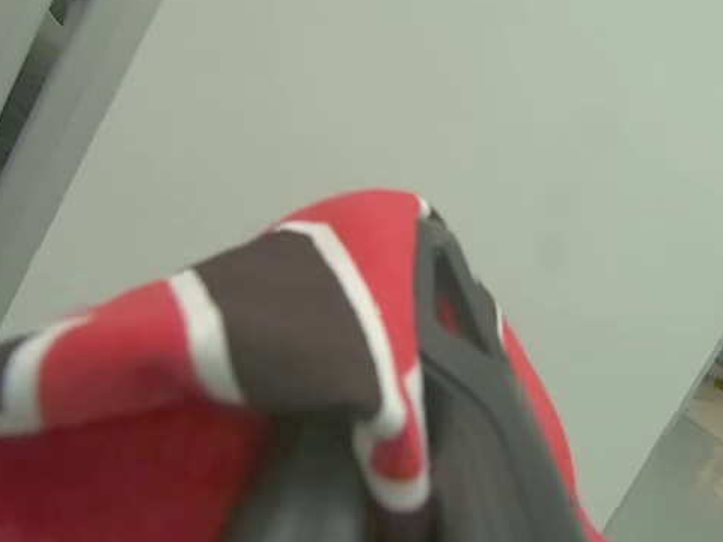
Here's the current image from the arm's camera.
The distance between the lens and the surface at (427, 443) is 0.077 metres.
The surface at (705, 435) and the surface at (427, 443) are 4.124 metres apart.
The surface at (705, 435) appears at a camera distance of 3.744 metres.
